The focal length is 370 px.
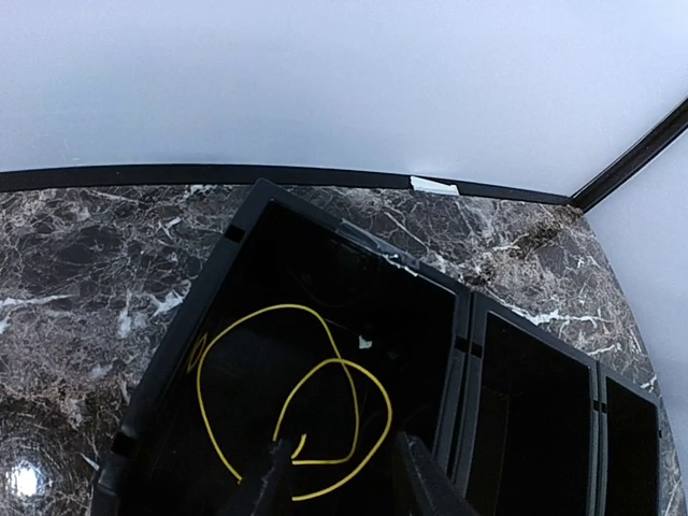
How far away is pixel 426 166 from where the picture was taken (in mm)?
370

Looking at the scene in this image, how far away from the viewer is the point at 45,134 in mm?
191

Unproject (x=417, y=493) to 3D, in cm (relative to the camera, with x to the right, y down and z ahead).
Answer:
(1.7, 4.9, 6.5)

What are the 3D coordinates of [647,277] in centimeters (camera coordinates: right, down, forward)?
(52.1, 3.1, 46.0)

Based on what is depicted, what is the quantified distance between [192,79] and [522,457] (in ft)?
1.104

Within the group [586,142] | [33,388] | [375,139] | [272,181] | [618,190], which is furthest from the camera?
[618,190]

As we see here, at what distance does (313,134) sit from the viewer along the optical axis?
0.287 metres

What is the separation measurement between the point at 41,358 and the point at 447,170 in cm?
39.8

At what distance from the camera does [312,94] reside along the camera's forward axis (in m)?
0.249

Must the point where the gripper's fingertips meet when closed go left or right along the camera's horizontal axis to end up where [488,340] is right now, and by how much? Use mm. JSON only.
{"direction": "right", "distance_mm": 86}

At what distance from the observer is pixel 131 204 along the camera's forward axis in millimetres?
214

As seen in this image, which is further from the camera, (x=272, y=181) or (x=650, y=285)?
(x=650, y=285)

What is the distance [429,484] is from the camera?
6.7 cm

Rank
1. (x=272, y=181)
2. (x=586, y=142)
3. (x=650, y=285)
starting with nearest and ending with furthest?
(x=272, y=181) < (x=586, y=142) < (x=650, y=285)

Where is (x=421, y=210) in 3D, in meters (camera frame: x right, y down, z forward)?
(0.078, -0.044, 0.322)

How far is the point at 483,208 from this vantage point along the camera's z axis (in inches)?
14.46

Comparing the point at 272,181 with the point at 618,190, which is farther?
the point at 618,190

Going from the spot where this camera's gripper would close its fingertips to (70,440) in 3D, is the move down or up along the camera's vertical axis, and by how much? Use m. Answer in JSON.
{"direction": "down", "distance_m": 0.037}

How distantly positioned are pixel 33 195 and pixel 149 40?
4.98 inches

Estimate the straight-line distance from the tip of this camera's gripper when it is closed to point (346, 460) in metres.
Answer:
0.112

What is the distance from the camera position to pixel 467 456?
0.432 feet

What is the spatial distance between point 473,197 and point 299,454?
11.99 inches

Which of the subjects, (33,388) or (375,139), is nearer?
(33,388)

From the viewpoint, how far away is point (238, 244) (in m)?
0.142

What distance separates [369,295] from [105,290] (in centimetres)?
14.9

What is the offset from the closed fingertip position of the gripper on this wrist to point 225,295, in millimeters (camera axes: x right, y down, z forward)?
(-48, -39, 56)

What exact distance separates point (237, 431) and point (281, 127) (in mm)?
214
